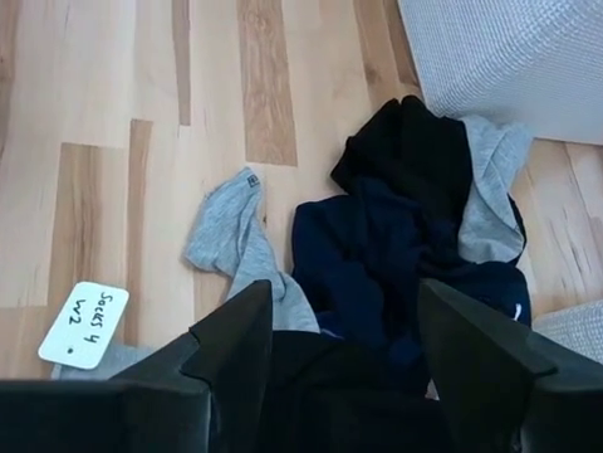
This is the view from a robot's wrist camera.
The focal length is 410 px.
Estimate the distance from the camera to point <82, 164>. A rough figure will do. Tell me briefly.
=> 28 cm from the camera.
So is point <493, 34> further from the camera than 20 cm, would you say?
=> Yes.
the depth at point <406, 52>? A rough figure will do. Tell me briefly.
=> 46 cm or so.
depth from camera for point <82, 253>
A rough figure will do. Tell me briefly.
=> About 26 cm.
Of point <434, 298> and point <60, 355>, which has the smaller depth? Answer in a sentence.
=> It's point <434, 298>.
